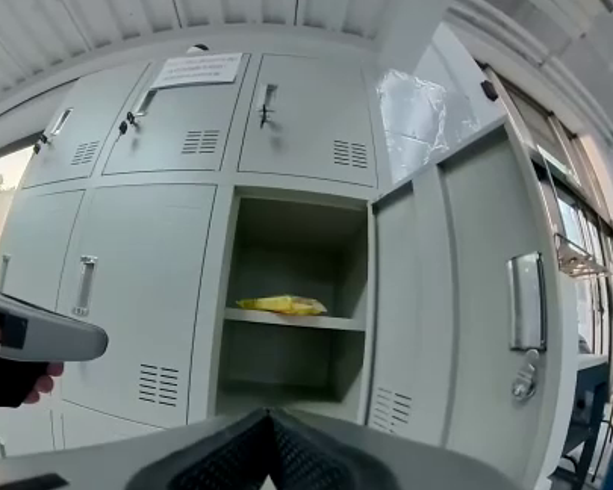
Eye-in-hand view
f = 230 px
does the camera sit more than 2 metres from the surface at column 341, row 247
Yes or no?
no
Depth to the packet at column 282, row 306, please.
0.368 metres
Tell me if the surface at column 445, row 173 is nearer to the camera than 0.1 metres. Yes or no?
no
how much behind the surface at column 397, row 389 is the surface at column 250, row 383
0.322 metres
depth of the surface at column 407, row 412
0.241 metres
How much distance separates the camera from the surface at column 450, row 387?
0.203 metres
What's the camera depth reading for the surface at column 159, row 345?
0.279 metres
